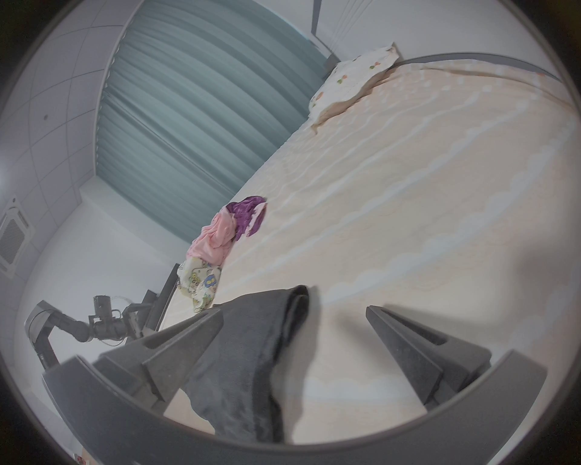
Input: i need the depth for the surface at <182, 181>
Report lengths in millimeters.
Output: Estimated at 1756 millimeters.
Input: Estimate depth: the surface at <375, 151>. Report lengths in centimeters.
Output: Approximately 19.8 centimeters.
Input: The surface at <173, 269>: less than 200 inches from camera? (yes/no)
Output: Yes
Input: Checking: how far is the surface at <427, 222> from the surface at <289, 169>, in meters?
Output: Around 0.443 meters, point to point.
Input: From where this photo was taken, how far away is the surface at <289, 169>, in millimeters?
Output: 480 millimeters.
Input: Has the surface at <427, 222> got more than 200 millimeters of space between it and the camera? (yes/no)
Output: No
